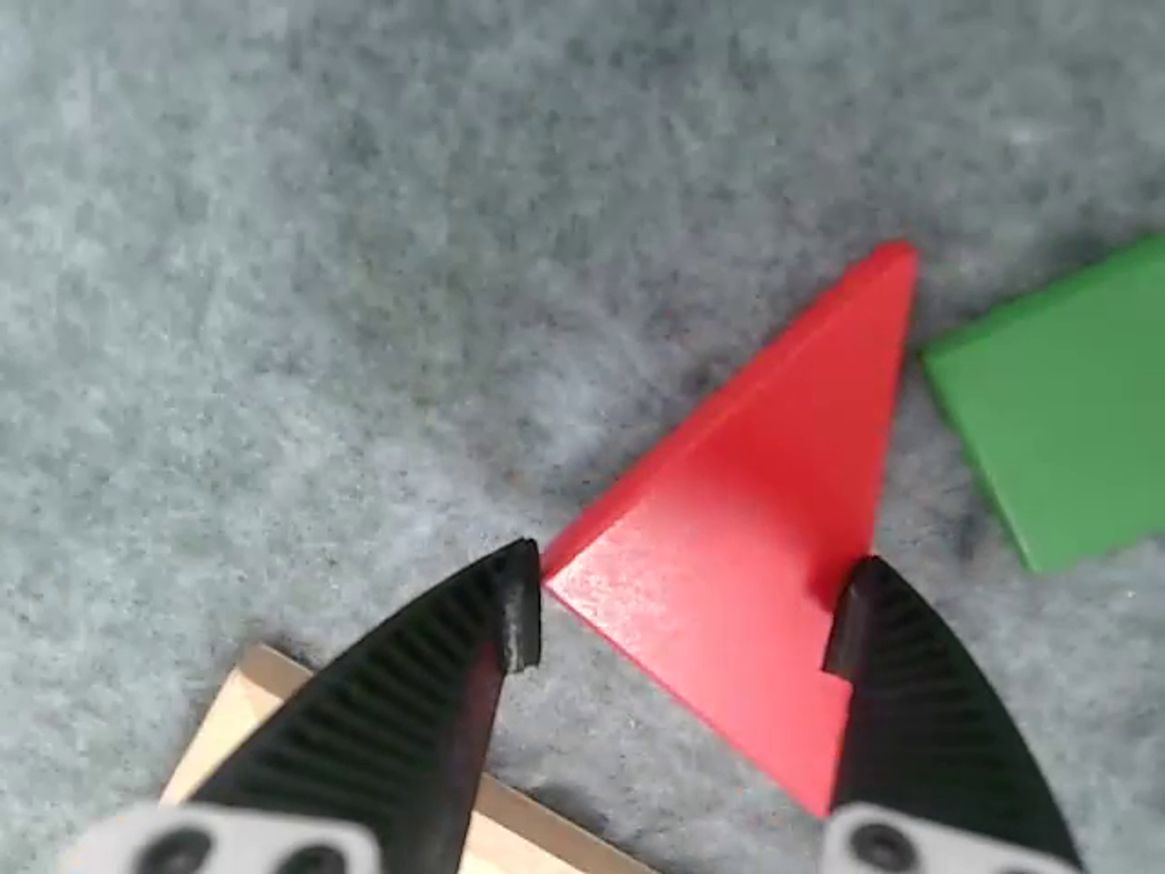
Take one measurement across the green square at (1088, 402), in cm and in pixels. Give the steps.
Physical span ≈ 3.6 cm
Edges: (1038, 292), (1149, 533)
Apparent span = sqrt((1149 - 1038)^2 + (533 - 292)^2) = 265 px
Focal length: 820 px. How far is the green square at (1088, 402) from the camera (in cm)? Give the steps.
Distance from the camera = focal length * physical span / apparent span = 820 * 3.6 / 265 = 11.1 cm
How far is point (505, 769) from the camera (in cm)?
16.1
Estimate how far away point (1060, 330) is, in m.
0.104
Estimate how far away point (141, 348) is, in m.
0.136
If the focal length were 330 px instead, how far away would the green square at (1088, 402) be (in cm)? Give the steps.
Distance from the camera = focal length * physical span / apparent span = 330 * 3.6 / 265 = 4.5 cm
